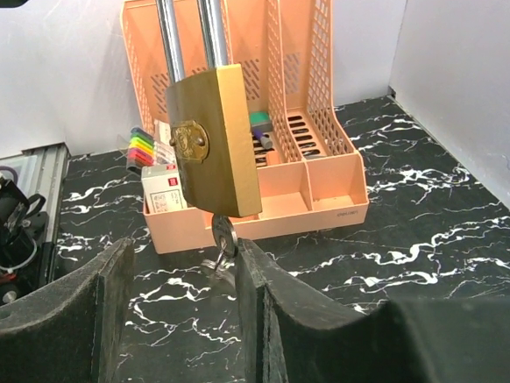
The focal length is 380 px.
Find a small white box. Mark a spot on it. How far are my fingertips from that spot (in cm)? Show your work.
Where the fingertips would meet: at (182, 246), depth: about 14.9 cm
Small white box: at (164, 199), depth: about 53.5 cm
Ahead = object depth - fingertip depth = 53.5 - 14.9 = 38.6 cm
Right of the fingertips: about -4.5 cm
Down from the fingertips: about -2.0 cm
Total distance = sqrt(ahead^2 + right^2 + down^2) = sqrt(38.6^2 + (-4.5)^2 + (-2.0)^2) = 38.9 cm
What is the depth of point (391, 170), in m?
0.659
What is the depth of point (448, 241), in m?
0.542
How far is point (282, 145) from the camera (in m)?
0.699
